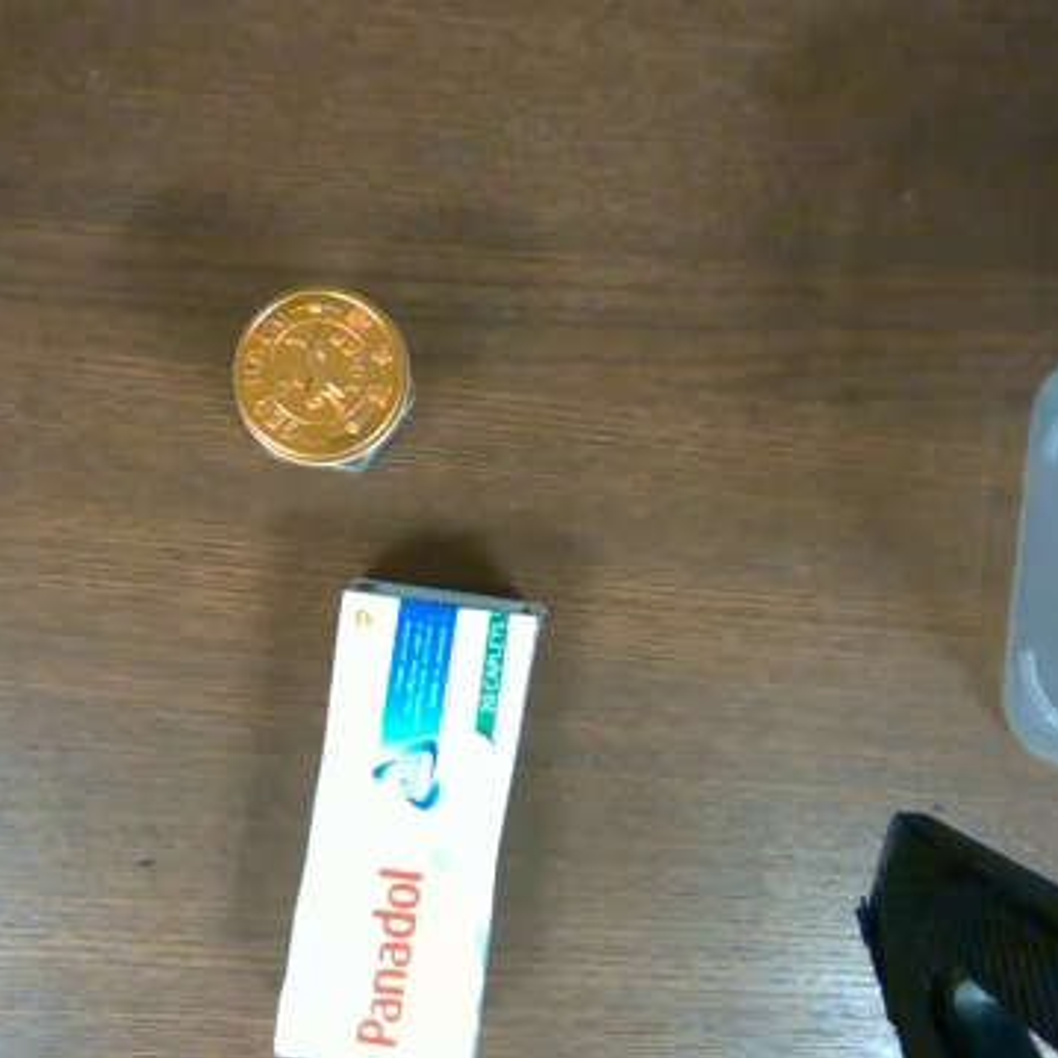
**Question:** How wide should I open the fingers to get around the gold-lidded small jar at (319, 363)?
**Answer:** about 1.6 inches

